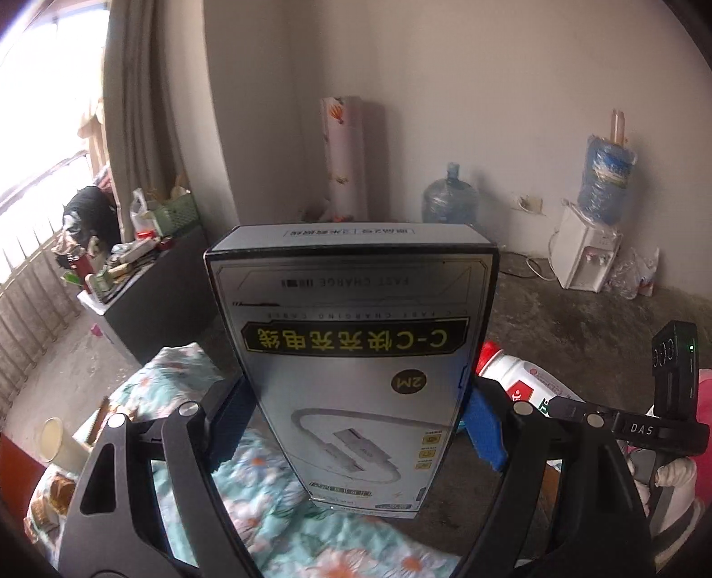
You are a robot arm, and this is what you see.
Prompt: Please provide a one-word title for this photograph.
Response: Packaging

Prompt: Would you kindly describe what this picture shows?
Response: A gripper holds an upside-down charging cable box above floral fabric in a room with a water dispenser, a large water bottle and a tall patterned roll against the walls.

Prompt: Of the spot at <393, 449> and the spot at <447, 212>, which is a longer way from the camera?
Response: the spot at <447, 212>

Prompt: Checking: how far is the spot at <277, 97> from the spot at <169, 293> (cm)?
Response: 103.8 cm

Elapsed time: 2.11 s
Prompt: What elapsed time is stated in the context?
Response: 2.11 s

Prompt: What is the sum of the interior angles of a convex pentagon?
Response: 540 degrees

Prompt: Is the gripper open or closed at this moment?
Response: The gripper is partly open, with its jaws closed around an object that keeps them apart.

